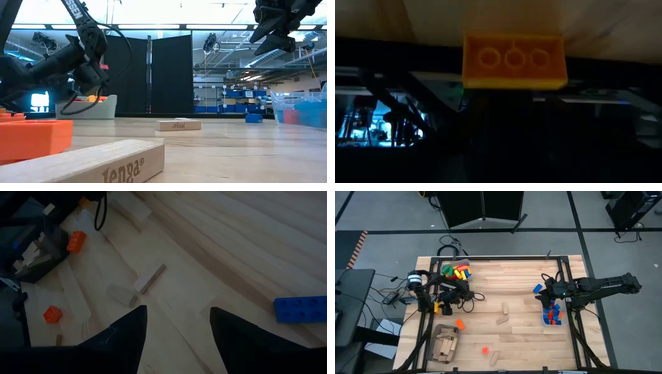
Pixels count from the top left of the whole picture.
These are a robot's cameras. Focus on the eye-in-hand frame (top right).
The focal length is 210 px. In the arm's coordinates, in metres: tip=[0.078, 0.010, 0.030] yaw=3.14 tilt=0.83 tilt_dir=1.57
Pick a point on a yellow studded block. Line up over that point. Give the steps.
Yellow studded block: pixel (513, 60)
Going straight down, the gripper lands at: (517, 59)
Error right in the image ≈ -0.002 m
Error up in the image ≈ -0.003 m
Image right, in the arm's axes = (cos(yaw), sin(yaw)) = (cos(3.14), sin(3.14)) = (-1.000, 0.002)
Image up, in the arm's axes = (-sin(yaw), cos(yaw)) = (-0.002, -1.000)
Move = error right × image right + error up × image up = -0.002 × (-1.000, 0.002) + (-0.003) × (-0.002, -1.000) = (0.002, 0.003) m
Target = tip + move = (0.078, 0.010) + (0.002, 0.003) = (0.080, 0.013) m
Distance to move = √(0.002² + 0.003²) = 0.004 m
Lined up already (within 0.02 m)? 0.004 < 0.02, so yes
